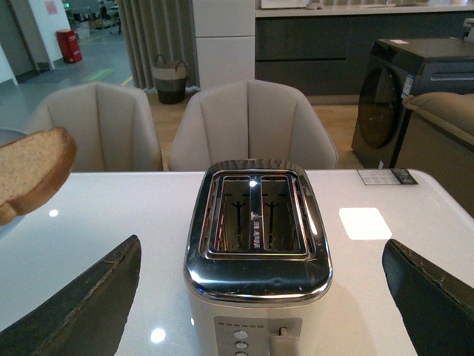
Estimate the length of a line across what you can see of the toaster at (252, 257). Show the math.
Real span ~ 14.3 cm
Opposite edges: (185, 257), (329, 257)
Span in the image = 329 - 185 = 144 px
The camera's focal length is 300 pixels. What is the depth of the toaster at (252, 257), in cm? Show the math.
Depth = focal length * real span / span in the image = 300 * 14.3 / 144 = 29.8 cm
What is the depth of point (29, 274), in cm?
51.0
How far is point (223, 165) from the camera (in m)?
0.442
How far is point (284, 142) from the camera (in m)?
0.921
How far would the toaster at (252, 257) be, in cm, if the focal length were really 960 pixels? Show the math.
Depth = focal length * real span / span in the image = 960 * 14.3 / 144 = 95.3 cm
